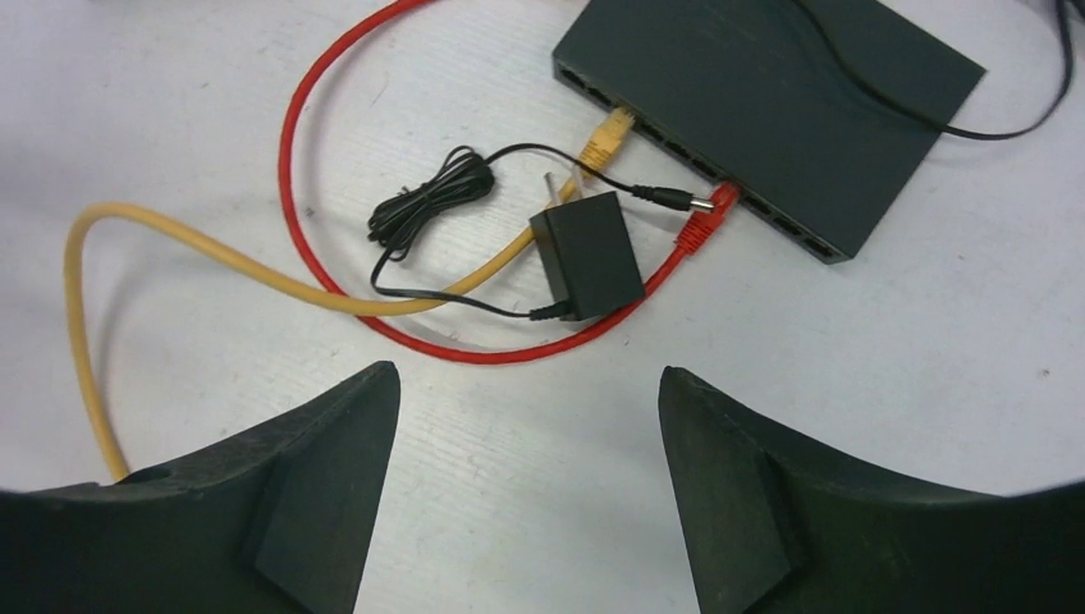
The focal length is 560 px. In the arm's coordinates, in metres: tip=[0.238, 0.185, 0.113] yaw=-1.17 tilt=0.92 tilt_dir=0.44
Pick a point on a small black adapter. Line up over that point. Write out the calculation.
Small black adapter: pixel (581, 236)
Spot straight below the gripper: (544, 356)
Gap right in the picture ≈ 0.017 m
Gap up in the picture ≈ 0.051 m
Picture right, in the arm's axes = (cos(yaw), sin(yaw)) = (cos(-1.17), sin(-1.17)) = (0.390, -0.921)
Picture up, in the arm's axes = (-sin(yaw), cos(yaw)) = (0.921, 0.390)
Move = gap right × picture right + gap up × picture up = 0.017 × (0.390, -0.921) + 0.051 × (0.921, 0.390) = (0.054, 0.004) m
Goal = tip + move = (0.238, 0.185) + (0.054, 0.004) = (0.292, 0.189) m
Length of the move = √(0.054² + 0.004²) = 0.054 m
Lined up before the move (within 0.02 m)? 0.054 ≥ 0.02, so no
